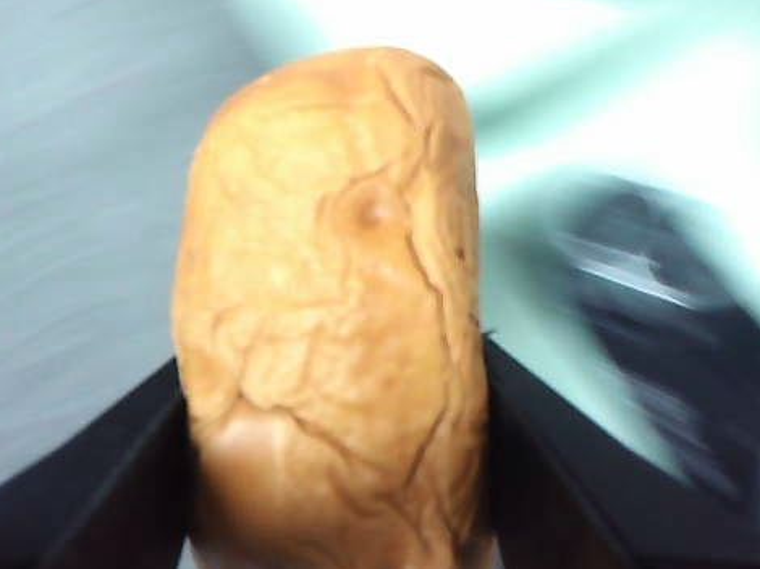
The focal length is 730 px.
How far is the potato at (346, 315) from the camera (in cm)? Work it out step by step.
Real span ≈ 4.1 cm
Opposite edges: (173, 324), (476, 309)
Apparent span = √((476 - 173)² + (324 - 309)²) = 303 px
Distance from the camera = focal length · real span / apparent span = 730 · 4.1 / 303 = 9.9 cm
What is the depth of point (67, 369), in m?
0.25
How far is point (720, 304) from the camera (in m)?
0.20
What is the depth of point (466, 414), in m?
0.09
